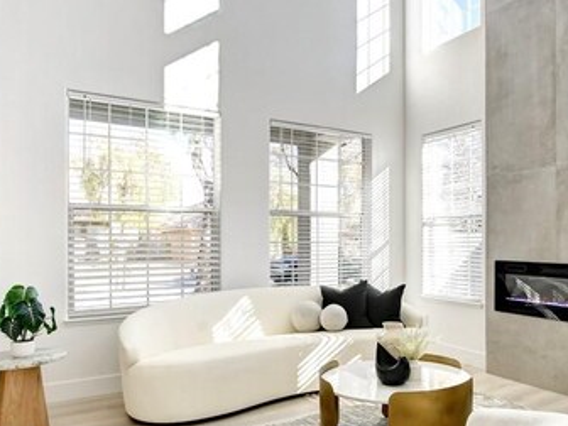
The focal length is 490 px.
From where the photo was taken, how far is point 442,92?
17.8 feet

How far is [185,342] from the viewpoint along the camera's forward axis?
4298mm

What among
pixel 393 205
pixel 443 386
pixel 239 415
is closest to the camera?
pixel 443 386

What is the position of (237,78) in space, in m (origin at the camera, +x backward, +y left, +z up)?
(-5.03, 0.41, 1.30)

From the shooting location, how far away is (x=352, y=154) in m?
5.70

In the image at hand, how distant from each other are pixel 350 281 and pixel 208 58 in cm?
276

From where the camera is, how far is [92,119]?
15.0ft

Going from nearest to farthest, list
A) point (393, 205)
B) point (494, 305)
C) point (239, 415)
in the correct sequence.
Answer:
point (239, 415)
point (494, 305)
point (393, 205)

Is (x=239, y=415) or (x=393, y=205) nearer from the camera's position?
(x=239, y=415)

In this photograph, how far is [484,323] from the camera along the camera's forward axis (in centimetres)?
467

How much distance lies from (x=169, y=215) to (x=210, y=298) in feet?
2.83

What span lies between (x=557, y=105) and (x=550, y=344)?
2.05 metres

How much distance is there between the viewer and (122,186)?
4.62m

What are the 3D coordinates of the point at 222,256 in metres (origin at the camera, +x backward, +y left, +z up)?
(-4.88, 0.55, -0.42)

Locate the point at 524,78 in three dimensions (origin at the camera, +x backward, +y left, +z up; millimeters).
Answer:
(-4155, -2181, 1223)

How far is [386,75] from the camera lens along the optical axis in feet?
19.3

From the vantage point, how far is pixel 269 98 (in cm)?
516

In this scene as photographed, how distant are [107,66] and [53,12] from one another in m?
0.52

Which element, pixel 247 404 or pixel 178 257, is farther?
pixel 178 257

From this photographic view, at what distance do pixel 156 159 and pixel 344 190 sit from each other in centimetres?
203

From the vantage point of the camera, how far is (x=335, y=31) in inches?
219

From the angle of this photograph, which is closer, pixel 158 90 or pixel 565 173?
pixel 565 173

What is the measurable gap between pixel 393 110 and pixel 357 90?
1.80ft
